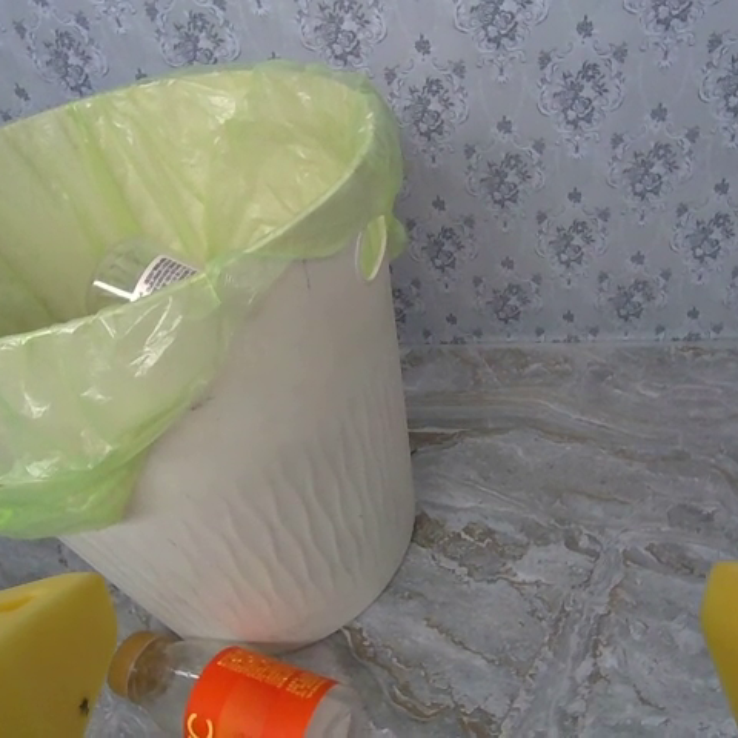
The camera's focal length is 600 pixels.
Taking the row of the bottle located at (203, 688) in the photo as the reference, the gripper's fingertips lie above it.
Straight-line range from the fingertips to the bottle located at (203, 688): 30.4 centimeters.
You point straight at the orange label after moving 8.5 centimeters to the left and 23.0 centimeters down.
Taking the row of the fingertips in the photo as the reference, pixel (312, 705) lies below it.
